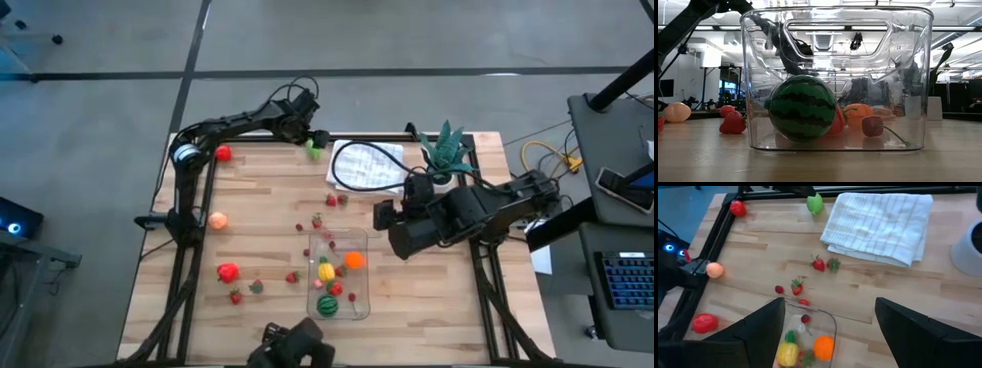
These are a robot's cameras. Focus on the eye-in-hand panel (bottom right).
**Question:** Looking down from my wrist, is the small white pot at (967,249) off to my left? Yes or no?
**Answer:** No.

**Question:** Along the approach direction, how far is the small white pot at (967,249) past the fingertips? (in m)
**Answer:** 0.209

